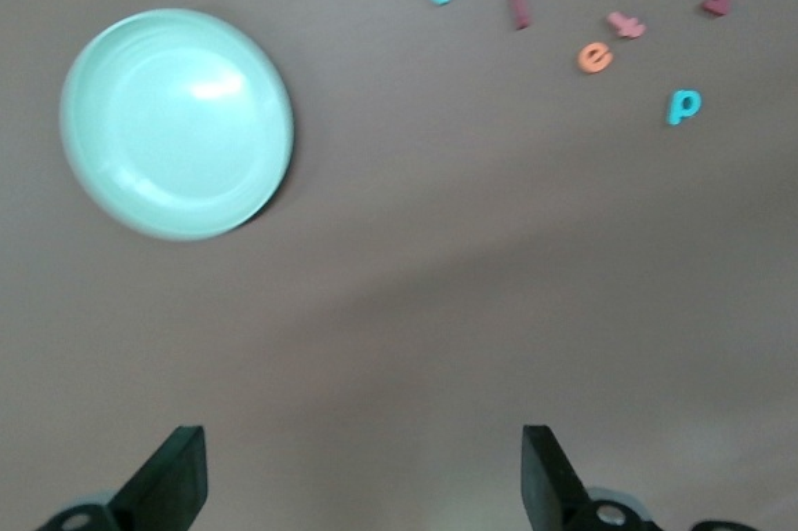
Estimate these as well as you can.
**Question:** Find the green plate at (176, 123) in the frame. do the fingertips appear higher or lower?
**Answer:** lower

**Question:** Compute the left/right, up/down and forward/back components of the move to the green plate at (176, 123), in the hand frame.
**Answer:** 19.5 cm left, 13.6 cm up, 33.7 cm forward

